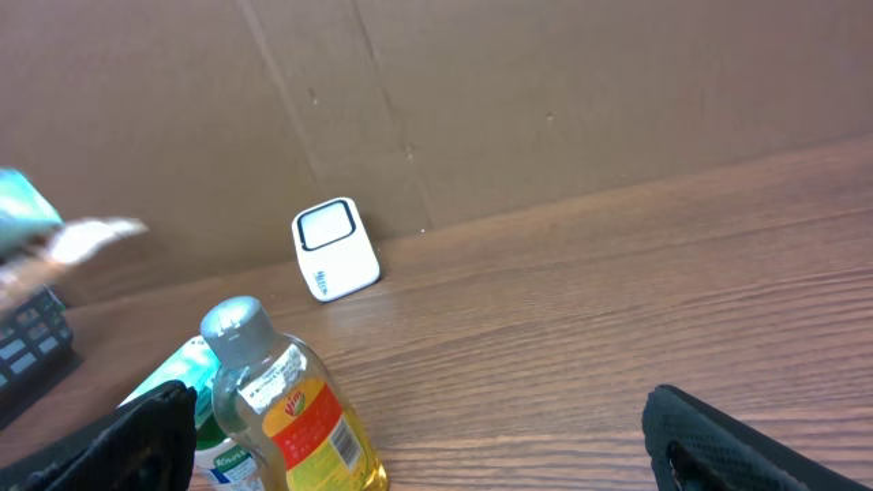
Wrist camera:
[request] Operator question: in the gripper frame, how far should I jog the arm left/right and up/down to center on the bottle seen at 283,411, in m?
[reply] It's 0.077 m left and 0.101 m down.
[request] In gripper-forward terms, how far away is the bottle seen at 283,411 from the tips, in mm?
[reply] Something like 98 mm.
